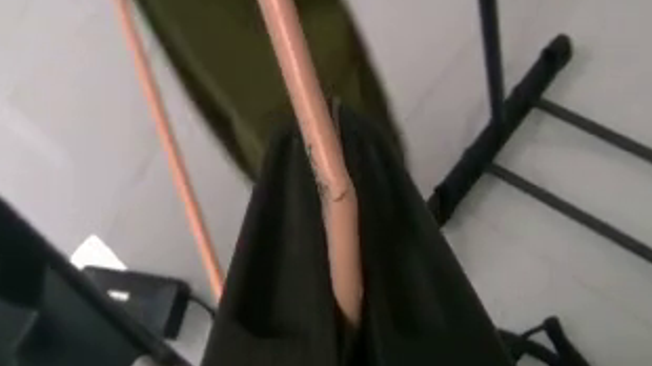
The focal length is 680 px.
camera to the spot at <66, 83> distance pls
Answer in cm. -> 144.0 cm
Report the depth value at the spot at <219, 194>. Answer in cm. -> 123.6 cm
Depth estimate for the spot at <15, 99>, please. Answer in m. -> 1.459 m
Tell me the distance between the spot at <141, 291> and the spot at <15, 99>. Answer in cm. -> 59.7 cm
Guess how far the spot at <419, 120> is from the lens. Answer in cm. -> 123.1 cm
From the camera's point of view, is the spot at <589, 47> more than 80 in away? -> no
